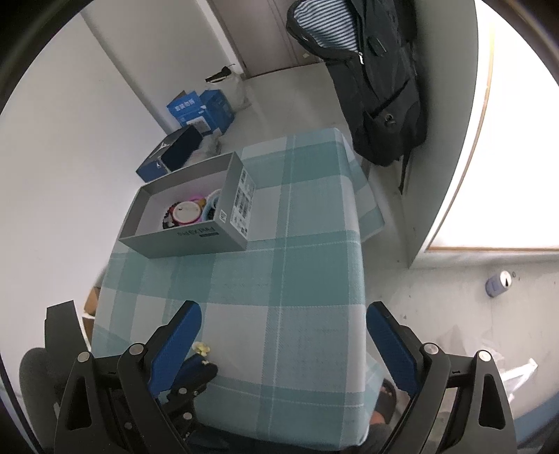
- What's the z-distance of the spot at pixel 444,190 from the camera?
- 27.9 centimeters.
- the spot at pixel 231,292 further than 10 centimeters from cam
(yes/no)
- Yes.
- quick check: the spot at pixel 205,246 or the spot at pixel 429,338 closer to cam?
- The spot at pixel 205,246.
